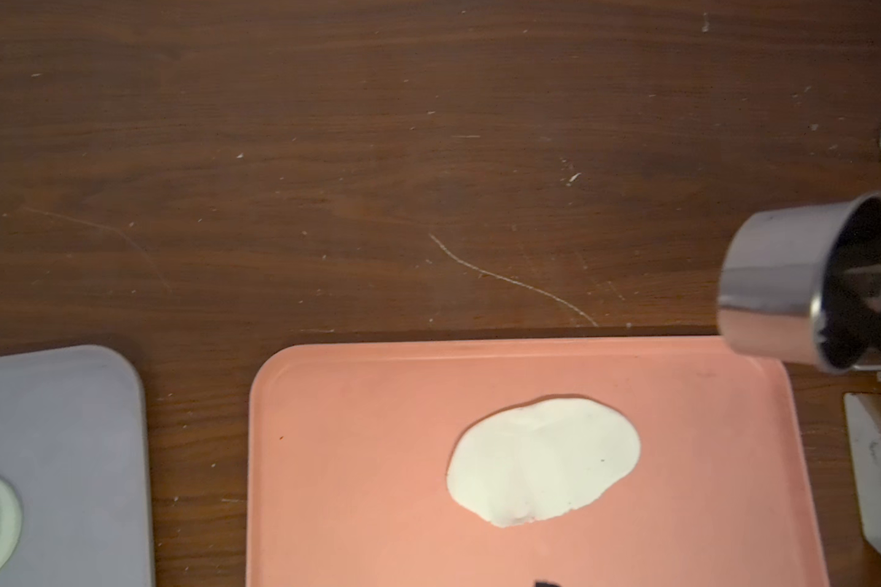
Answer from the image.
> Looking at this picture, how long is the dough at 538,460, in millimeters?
141mm
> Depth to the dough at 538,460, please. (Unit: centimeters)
28.4cm
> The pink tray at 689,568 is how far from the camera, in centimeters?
27.9cm
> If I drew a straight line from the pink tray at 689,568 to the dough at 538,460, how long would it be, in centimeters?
12.1cm
